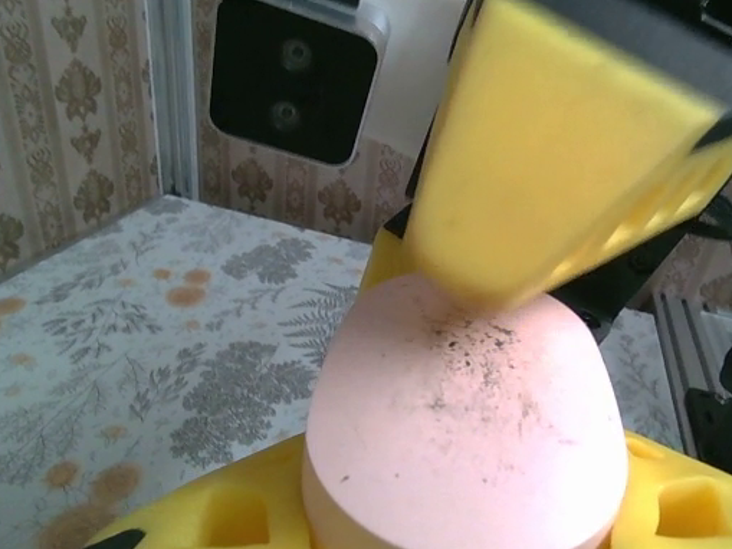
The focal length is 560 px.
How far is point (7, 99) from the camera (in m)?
0.576
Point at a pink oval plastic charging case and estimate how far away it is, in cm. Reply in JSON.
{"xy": [465, 477], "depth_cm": 5.7}
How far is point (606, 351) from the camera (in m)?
0.646
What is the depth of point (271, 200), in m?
0.859
